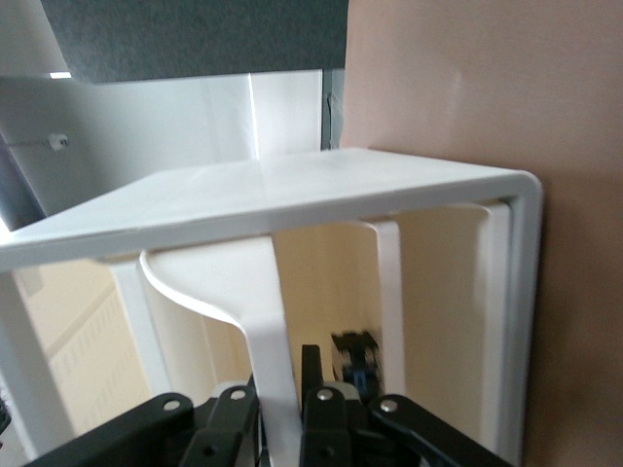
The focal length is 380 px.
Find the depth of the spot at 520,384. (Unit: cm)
24.1cm.
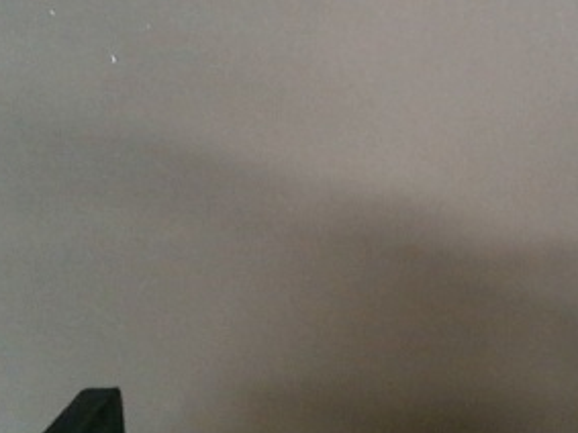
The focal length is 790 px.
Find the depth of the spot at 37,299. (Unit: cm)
32.0cm.
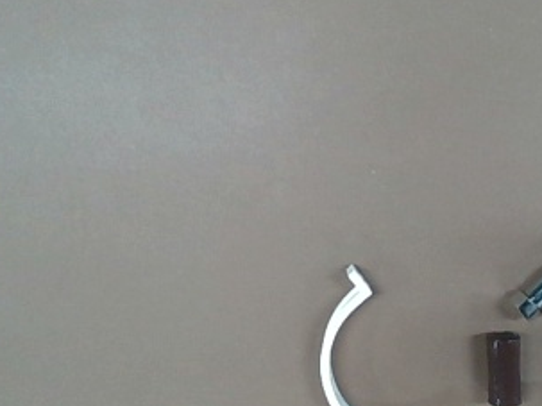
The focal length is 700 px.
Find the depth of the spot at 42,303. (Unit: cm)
63.9cm.
